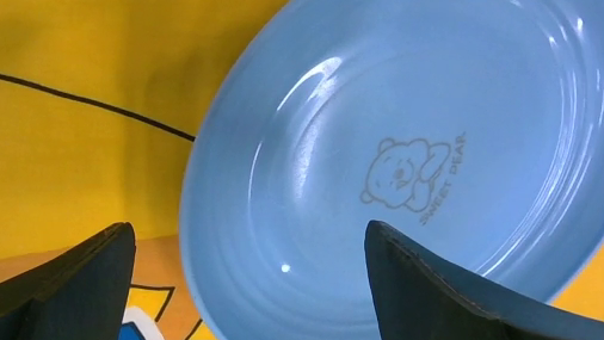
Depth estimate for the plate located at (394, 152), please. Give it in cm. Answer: 19.0
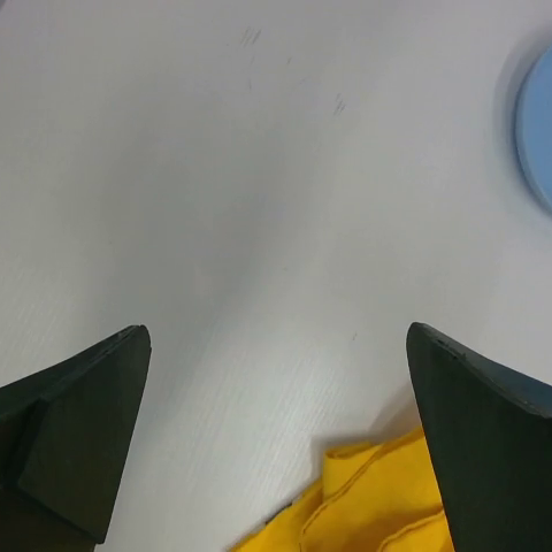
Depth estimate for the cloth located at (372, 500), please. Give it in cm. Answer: 36.9
